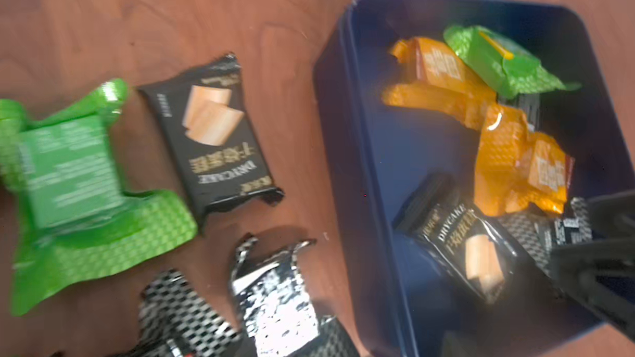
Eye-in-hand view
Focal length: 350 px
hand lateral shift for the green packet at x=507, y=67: Right by 3.9 inches.
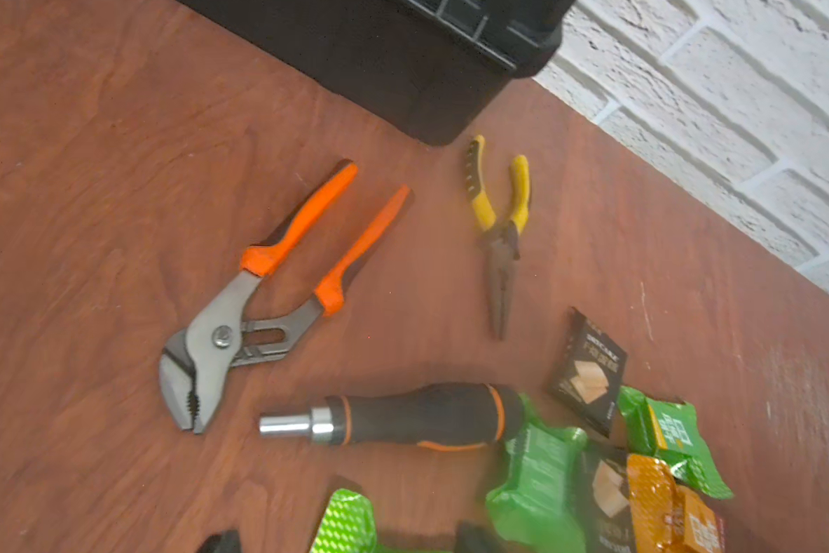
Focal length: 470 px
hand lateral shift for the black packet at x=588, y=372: Right by 6.6 inches.
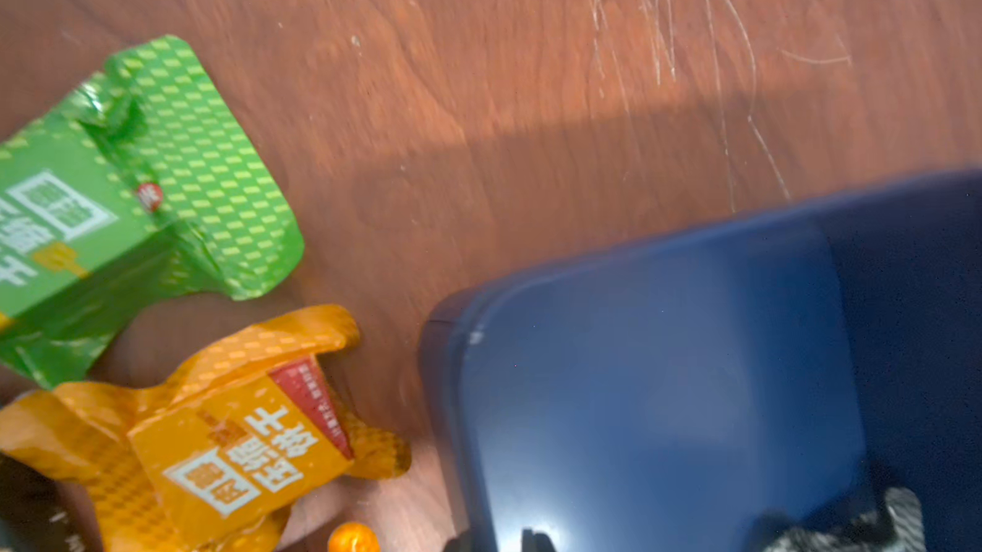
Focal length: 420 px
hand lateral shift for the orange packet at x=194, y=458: Left by 2.9 inches.
